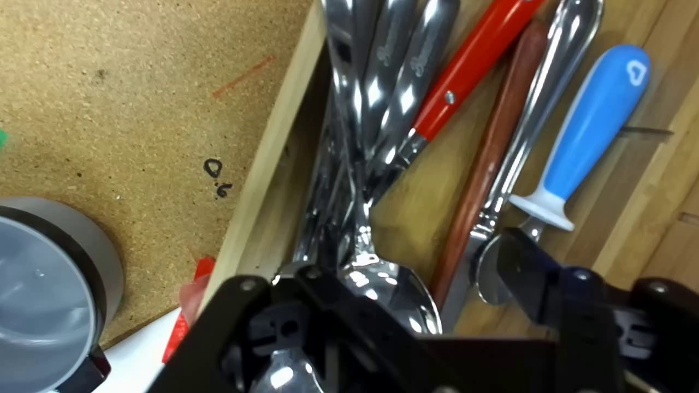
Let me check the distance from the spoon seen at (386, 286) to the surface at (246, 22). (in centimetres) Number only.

20.8

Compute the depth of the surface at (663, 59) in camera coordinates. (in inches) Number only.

6.9

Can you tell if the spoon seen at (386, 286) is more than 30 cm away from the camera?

no

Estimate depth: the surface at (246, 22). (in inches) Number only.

10.6

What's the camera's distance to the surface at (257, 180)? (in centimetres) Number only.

13.4

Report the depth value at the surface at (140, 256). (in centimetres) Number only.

29.5

